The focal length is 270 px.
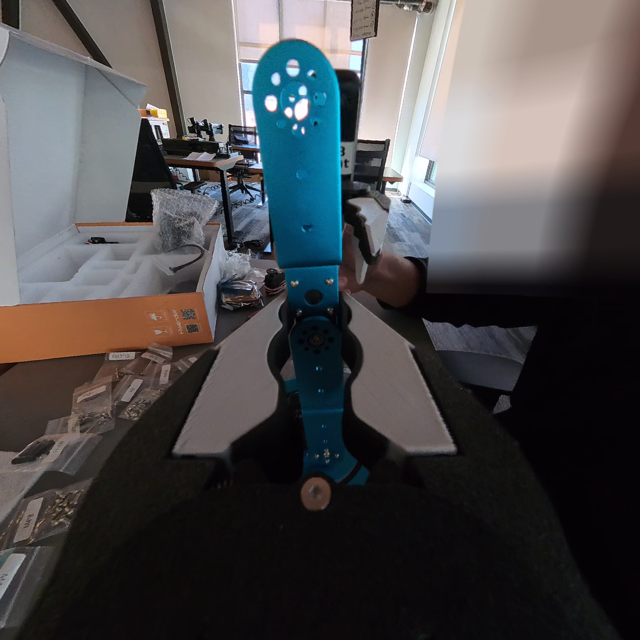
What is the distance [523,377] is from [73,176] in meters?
0.798

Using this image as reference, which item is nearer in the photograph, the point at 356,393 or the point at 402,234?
the point at 356,393

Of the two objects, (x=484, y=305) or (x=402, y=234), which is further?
(x=402, y=234)

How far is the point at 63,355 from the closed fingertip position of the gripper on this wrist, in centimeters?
41.0

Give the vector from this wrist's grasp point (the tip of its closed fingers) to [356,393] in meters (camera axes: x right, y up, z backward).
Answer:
(0.011, -0.036, 0.075)

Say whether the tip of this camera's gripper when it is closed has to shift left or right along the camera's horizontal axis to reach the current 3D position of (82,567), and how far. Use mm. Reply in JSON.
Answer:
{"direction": "left", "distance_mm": 40}

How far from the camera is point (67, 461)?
25.2 cm

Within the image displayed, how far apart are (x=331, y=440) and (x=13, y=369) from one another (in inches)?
17.21

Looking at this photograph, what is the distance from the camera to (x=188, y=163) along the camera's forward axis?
2.104m

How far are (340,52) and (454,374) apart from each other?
6.376 m

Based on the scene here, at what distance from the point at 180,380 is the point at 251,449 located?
1.29 inches

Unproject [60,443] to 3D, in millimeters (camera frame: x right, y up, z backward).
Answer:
(-254, -121, -263)

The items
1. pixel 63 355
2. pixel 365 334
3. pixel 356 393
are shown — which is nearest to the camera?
pixel 356 393

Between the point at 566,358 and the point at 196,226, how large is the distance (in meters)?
0.606

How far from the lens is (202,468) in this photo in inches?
2.33

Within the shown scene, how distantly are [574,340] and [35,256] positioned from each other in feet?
2.483

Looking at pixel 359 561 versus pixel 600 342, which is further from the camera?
pixel 600 342

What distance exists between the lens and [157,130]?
390.5 cm

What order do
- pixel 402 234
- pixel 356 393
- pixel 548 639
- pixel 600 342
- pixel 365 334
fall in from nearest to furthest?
pixel 548 639
pixel 356 393
pixel 365 334
pixel 600 342
pixel 402 234

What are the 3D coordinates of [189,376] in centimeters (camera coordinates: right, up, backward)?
(-4.0, -1.7, -8.3)

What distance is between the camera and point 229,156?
95.80 inches

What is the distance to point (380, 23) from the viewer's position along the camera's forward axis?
440.0cm

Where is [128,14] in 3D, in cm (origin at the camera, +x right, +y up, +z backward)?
(-296.4, 472.0, -414.8)

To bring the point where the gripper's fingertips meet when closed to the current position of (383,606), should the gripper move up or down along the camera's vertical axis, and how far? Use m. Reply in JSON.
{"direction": "down", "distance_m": 0.056}

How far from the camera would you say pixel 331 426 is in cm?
15.9

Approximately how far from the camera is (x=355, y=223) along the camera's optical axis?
18.7 cm

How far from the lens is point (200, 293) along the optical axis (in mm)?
356
